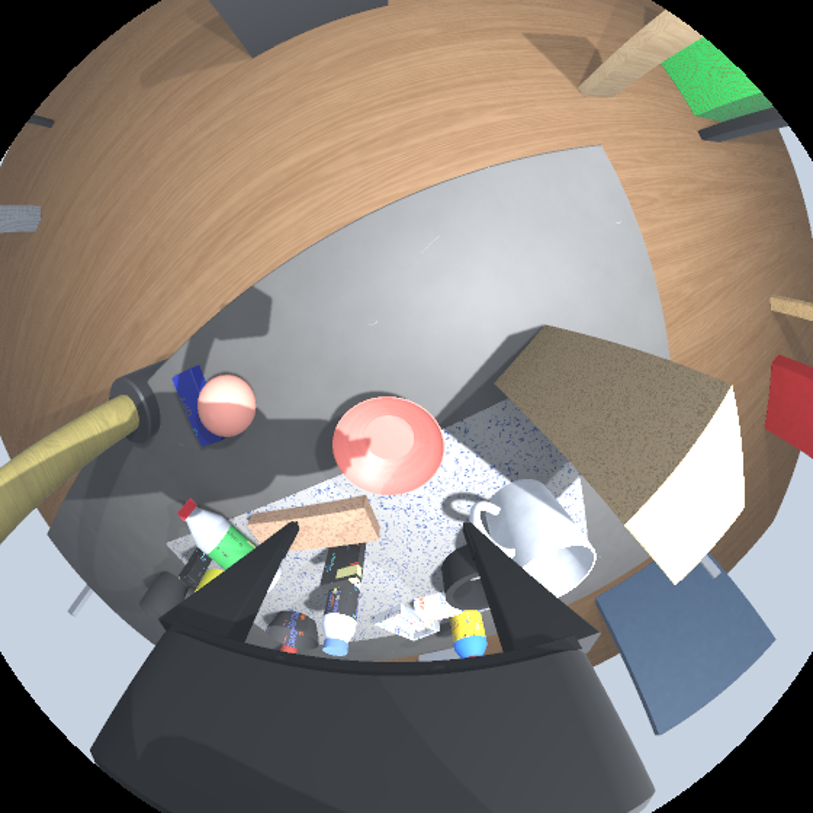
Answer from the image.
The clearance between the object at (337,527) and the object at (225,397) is 11.3cm.
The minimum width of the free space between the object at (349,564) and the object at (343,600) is 4.8cm.
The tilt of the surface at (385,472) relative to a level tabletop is 39°.
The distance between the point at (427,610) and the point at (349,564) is 16.7cm.
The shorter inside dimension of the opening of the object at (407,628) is 4.8cm.
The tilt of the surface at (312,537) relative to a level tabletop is 0°.
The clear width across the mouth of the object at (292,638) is 9.4cm.
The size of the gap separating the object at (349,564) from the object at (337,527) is 1.0cm.
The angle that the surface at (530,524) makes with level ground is 87°.
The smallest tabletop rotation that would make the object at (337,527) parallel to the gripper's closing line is 15°.
